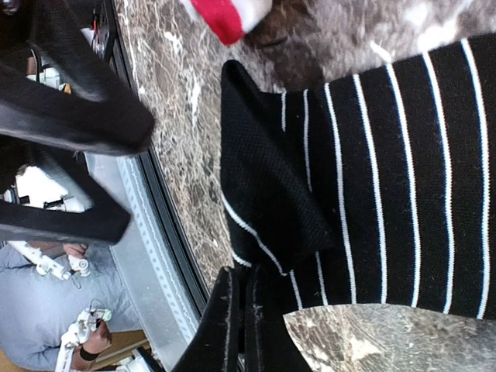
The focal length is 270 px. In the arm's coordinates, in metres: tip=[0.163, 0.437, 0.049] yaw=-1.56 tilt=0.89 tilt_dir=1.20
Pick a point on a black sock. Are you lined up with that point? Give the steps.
Black sock: at (305, 191)
Where the gripper would land if it went straight down: (271, 266)
Gap right in the image ~ 0.008 m
Gap up in the image ~ 0.028 m
Image right, in the arm's axes = (cos(yaw), sin(yaw)) = (cos(-1.56), sin(-1.56)) = (0.011, -1.000)
Image up, in the arm's axes = (-sin(yaw), cos(yaw)) = (1.000, 0.011)
Move = gap right * image right + gap up * image up = 0.008 * (0.011, -1.000) + 0.028 * (1.000, 0.011) = (0.028, -0.008) m
New position = tip + move = (0.163, 0.437) + (0.028, -0.008) = (0.191, 0.429) m
Length of the move = sqrt(0.028**2 + (-0.008)**2) = 0.029 m
Lined up (within 0.02 m)? 0.029 >= 0.02, so no
